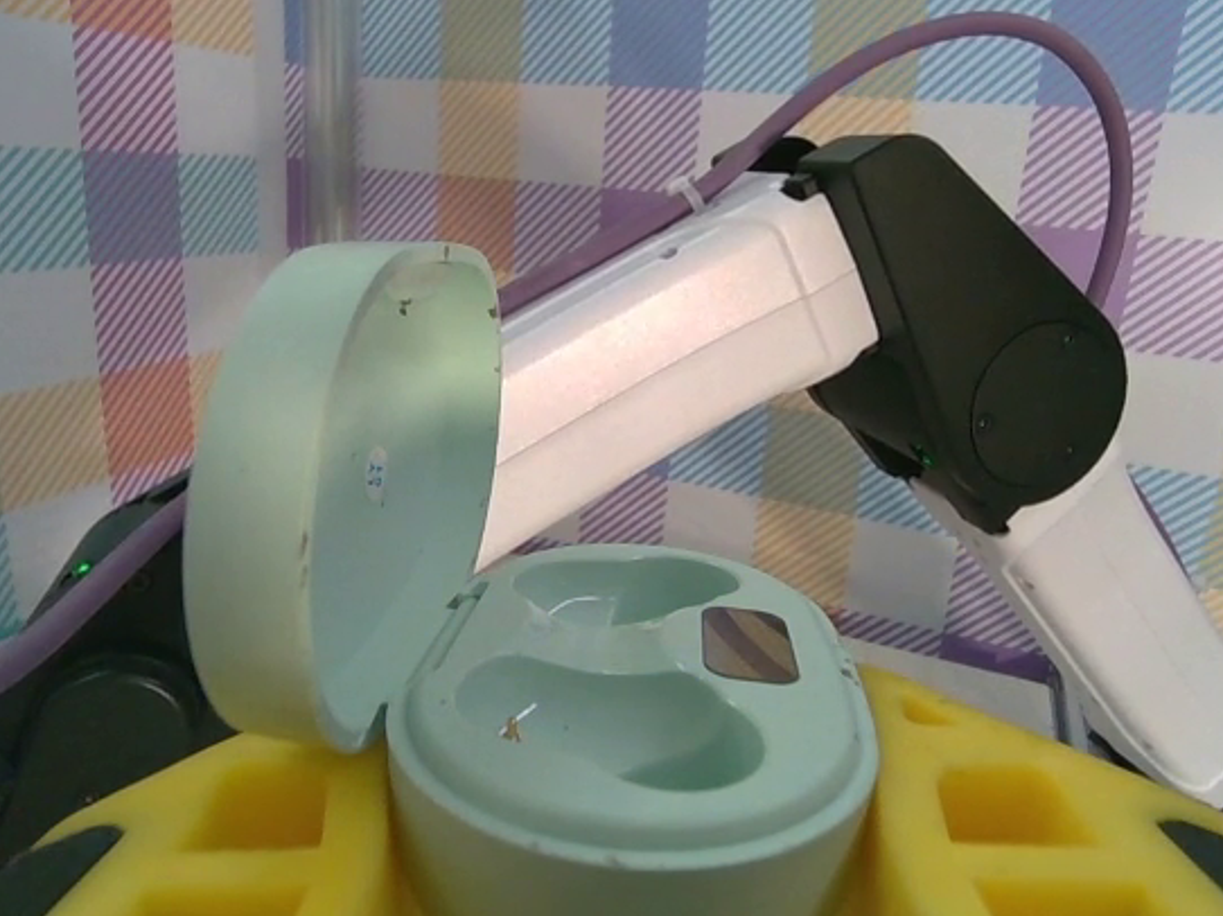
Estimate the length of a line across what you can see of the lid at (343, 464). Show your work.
True span ~ 3.5 cm
Edge pixels: (294, 738), (384, 243)
Span in the image = sqrt((384 - 294)**2 + (738 - 243)**2) = 503 px
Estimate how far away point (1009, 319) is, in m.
0.242
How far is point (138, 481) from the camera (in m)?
0.759
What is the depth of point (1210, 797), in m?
0.344
